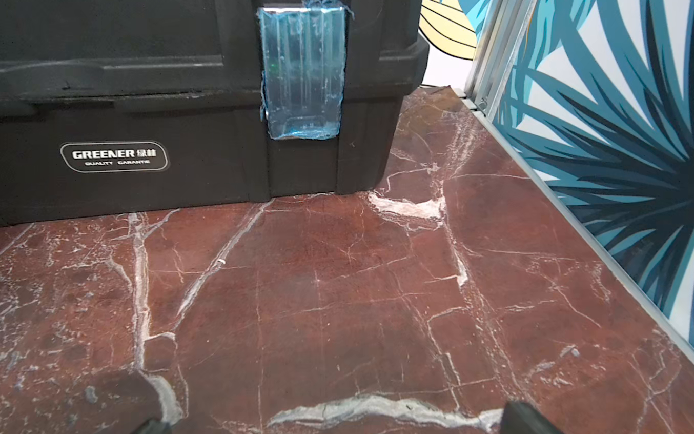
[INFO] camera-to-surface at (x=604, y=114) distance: 33.2 cm.
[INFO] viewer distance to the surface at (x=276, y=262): 24.1 cm.
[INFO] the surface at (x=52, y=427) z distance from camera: 16.3 cm.
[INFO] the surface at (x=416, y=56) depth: 21.1 cm.
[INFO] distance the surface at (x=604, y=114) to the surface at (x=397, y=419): 32.1 cm.
